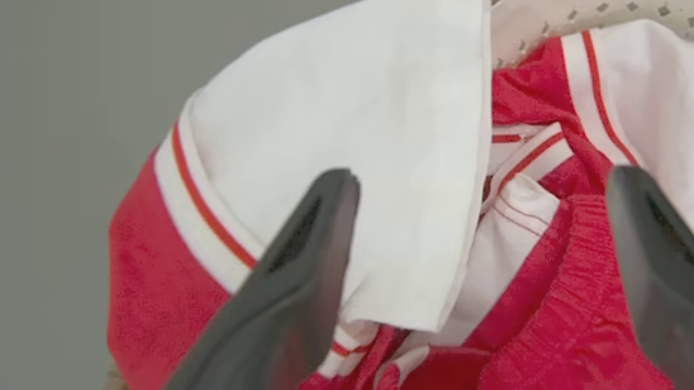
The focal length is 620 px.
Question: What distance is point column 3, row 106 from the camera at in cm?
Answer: 46.3

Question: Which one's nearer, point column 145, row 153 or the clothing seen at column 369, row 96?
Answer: clothing seen at column 369, row 96

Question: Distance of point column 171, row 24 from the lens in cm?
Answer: 43.6

